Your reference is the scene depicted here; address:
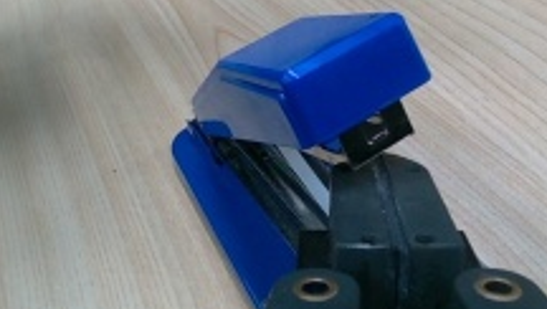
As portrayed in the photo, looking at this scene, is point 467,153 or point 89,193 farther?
point 89,193

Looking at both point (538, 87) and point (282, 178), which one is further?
point (538, 87)

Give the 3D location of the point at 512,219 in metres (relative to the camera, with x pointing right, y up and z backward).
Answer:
(0.074, -0.020, -0.163)

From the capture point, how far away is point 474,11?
237 millimetres

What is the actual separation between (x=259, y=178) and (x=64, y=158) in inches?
4.13

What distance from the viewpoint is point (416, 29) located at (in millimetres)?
238

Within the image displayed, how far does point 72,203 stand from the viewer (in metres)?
0.214

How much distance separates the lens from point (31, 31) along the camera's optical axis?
0.311 m

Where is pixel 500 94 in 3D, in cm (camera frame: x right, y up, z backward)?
(8.5, 2.2, -19.9)

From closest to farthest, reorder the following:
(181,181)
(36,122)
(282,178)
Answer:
(282,178) < (181,181) < (36,122)

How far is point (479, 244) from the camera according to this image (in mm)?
160

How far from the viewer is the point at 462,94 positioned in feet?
0.669

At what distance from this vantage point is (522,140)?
183 millimetres

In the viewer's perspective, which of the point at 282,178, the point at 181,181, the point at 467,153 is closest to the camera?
the point at 282,178

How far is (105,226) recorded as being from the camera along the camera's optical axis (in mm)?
202

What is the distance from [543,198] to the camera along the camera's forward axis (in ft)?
0.542

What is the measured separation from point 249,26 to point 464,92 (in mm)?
112

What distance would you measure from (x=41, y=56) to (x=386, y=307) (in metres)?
0.269

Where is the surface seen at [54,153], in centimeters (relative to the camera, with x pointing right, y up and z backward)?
(-8.9, 0.0, -23.6)

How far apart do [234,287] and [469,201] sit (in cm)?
7.9

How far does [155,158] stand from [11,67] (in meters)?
0.119

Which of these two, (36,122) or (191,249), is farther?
(36,122)

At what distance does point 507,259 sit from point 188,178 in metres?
0.108
